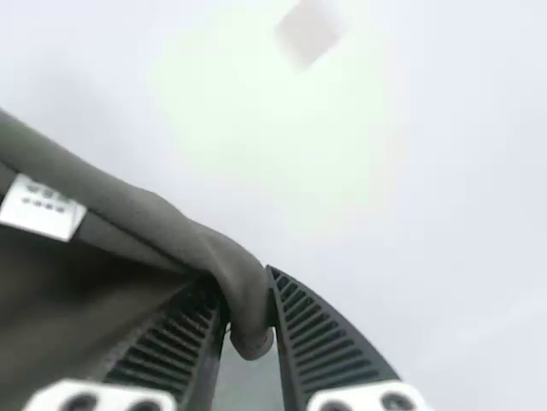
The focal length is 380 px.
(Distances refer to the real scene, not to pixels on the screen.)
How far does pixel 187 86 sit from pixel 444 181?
1.053 ft

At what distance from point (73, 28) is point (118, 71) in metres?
0.07

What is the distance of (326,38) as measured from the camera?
454 mm

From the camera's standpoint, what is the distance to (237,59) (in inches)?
18.41

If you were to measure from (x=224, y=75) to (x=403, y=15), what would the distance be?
21.9 centimetres

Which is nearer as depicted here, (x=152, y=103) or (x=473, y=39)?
(x=473, y=39)

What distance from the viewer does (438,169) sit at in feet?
1.39

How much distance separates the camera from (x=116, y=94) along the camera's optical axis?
1.598ft

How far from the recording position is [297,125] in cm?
46.1

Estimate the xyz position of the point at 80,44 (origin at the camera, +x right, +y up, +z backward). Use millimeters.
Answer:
(-249, 199, -477)

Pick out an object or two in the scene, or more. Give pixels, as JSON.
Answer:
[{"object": "white label", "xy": [42, 208]}, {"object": "dark shirt", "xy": [129, 232]}]

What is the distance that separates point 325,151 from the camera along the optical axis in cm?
45.6

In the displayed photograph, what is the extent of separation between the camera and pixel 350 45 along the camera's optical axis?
0.45m

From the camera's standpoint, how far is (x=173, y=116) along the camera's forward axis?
1.574 ft

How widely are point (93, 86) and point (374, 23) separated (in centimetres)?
35.3

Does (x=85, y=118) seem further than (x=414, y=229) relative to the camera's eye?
Yes

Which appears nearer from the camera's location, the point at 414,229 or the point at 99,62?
the point at 414,229

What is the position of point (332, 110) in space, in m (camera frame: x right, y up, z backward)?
(0.059, 0.113, -0.454)
